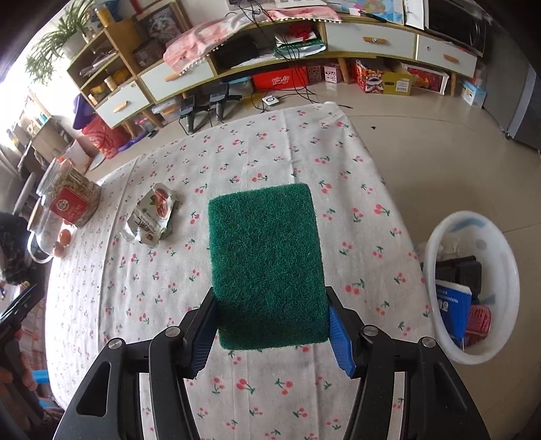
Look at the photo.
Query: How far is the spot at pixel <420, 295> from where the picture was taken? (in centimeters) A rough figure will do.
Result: 15 centimeters
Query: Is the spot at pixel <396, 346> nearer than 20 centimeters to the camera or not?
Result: Yes
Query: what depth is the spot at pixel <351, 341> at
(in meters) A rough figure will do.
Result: 0.07 meters
